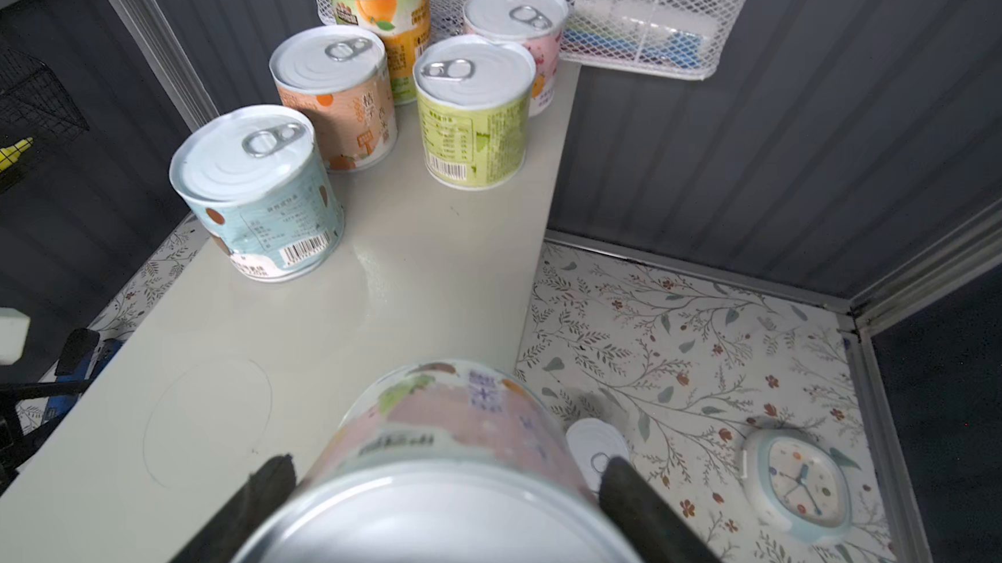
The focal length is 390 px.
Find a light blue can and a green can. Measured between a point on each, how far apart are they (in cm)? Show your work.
Light blue can: at (247, 173), depth ≈ 19.7 cm
Green can: at (473, 74), depth ≈ 23.6 cm
Difference across the image ≈ 13.4 cm
Depth difference = 23.6 − 19.7 = 3.9 cm
Distance = √(difference across the image² + depth difference²) = √(13.4² + 3.9²) = 14.0 cm
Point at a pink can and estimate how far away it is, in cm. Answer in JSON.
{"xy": [508, 12], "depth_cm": 27.9}
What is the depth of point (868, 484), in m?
0.456
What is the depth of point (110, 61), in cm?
62.7
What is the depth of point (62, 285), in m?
0.633
